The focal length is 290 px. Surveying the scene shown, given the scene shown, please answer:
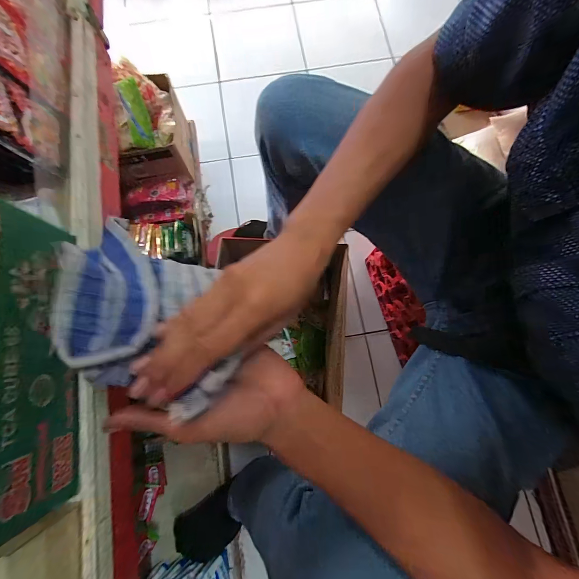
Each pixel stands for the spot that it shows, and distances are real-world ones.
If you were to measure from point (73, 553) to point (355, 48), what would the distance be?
1630 millimetres

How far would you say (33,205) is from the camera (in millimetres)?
289

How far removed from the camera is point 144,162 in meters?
0.664

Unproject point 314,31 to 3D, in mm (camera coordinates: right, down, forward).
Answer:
(98, -1003, 1112)

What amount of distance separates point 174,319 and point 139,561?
0.532m

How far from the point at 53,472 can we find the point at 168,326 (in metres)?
0.156

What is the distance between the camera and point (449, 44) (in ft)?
0.829

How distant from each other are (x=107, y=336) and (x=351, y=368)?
65.0cm

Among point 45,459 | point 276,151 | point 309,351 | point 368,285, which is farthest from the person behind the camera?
point 368,285

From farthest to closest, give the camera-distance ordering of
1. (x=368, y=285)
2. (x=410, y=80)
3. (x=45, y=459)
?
(x=368, y=285)
(x=410, y=80)
(x=45, y=459)

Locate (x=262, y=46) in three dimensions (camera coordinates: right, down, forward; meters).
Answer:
(-0.105, -0.957, 1.126)

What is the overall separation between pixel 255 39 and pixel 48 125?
111.9 centimetres

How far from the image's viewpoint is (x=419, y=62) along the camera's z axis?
0.290 metres

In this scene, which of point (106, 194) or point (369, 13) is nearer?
point (106, 194)

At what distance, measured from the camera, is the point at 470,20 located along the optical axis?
0.235 m

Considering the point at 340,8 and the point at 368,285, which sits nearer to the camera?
the point at 368,285

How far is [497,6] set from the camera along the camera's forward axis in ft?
0.702

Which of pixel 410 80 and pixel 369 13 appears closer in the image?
pixel 410 80

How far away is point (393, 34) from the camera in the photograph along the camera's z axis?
45.33 inches

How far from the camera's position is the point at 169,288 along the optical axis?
25.3 cm

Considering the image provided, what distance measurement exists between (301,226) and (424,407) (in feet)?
0.871

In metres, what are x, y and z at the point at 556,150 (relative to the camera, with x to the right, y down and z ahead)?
(0.198, -0.103, 0.212)

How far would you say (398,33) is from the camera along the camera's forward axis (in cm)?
114.8
